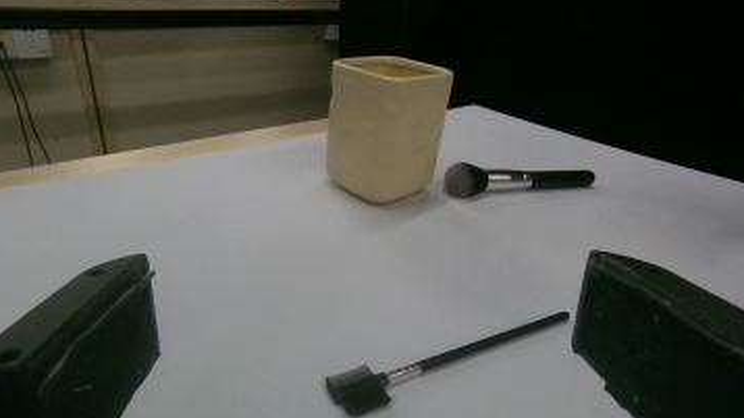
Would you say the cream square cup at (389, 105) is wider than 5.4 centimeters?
Yes
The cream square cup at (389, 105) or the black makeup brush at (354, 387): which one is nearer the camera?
The black makeup brush
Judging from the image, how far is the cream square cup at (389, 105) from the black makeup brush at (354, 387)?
Around 21.8 centimeters
